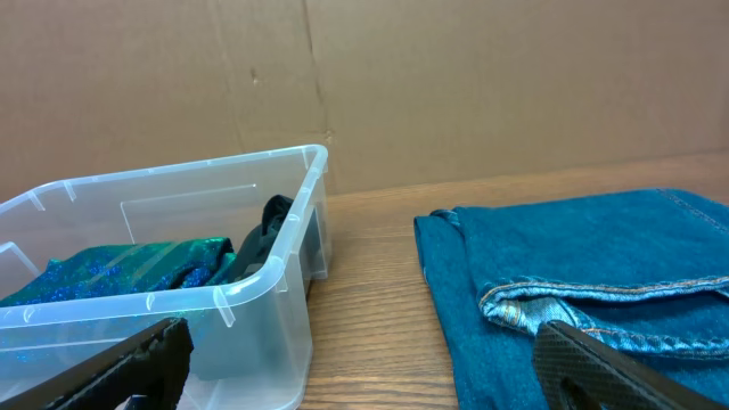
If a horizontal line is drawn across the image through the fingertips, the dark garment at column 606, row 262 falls above it.
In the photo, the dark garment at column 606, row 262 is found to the right of the gripper.
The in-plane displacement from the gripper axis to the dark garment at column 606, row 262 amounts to 8.2 inches to the right and 4.1 inches down.
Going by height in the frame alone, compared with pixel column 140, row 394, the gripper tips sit higher.
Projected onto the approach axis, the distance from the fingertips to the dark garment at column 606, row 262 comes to 7.6 inches.
